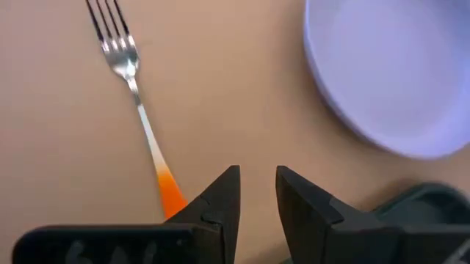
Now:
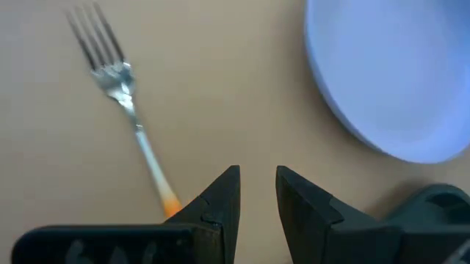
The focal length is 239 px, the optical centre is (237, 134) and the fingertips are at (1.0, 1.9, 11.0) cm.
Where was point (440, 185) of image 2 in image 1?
[435, 184]
